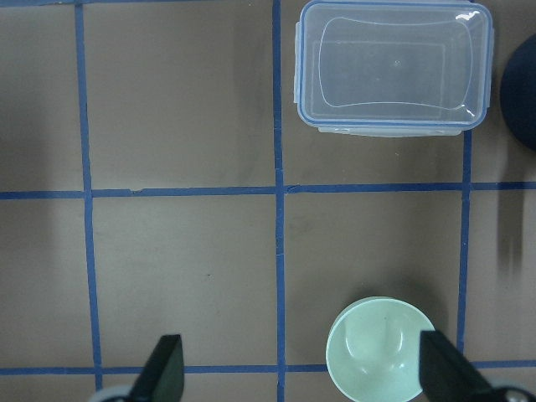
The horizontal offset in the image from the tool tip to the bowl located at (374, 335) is 5 inches to the right.
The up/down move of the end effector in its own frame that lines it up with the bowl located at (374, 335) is 6 inches down.
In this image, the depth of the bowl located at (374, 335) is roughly 20 inches.
